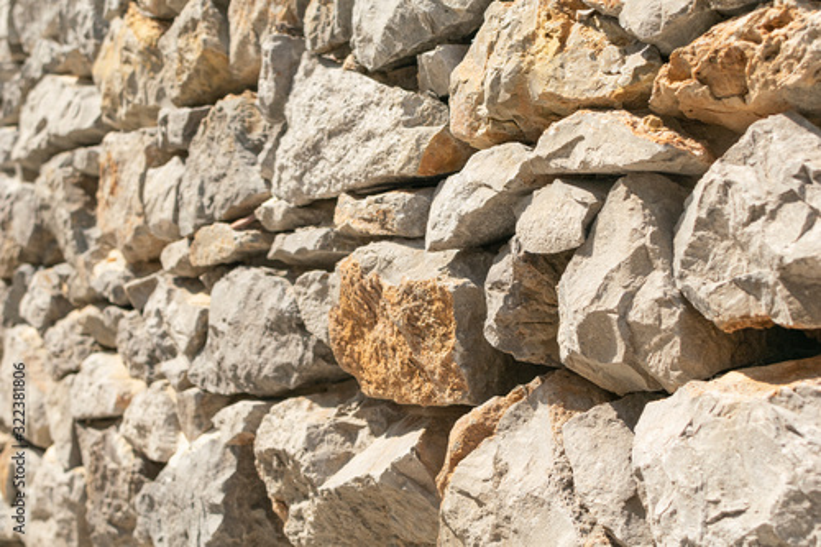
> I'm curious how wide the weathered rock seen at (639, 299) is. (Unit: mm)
It's about 230 mm across.
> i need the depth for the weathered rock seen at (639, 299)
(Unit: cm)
About 141.1 cm.
